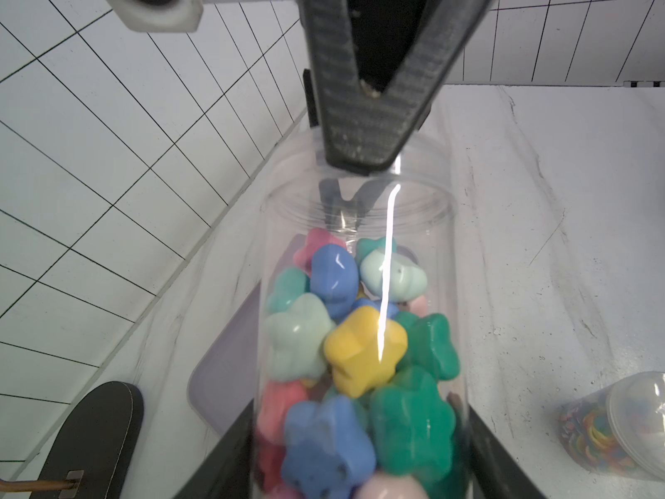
[request] So how far away from us is the spot at pixel x=206, y=144 in this picture?
A: 106.2 cm B: 209.0 cm C: 411.2 cm D: 54.0 cm
[reply] D: 54.0 cm
[request] So how far away from us is the spot at pixel x=150, y=233 in this picture?
A: 28.4 cm B: 49.9 cm C: 87.5 cm D: 153.7 cm
[reply] B: 49.9 cm
[request] So how far away from us is the spot at pixel x=277, y=72 in this picture?
A: 63.1 cm B: 33.0 cm
[reply] A: 63.1 cm
[request] So how far away from us is the spot at pixel x=188, y=341 in this picture?
A: 24.5 cm B: 42.6 cm
[reply] B: 42.6 cm
[request] So how far away from us is the spot at pixel x=352, y=138 in this picture?
A: 12.2 cm B: 6.2 cm
[reply] B: 6.2 cm
[request] So how far away from us is the spot at pixel x=548, y=482 in this picture?
A: 23.0 cm B: 40.3 cm
[reply] A: 23.0 cm
[request] Looking at this photo, what's the depth of the spot at pixel x=145, y=60?
A: 20.8 cm B: 43.8 cm
[reply] B: 43.8 cm
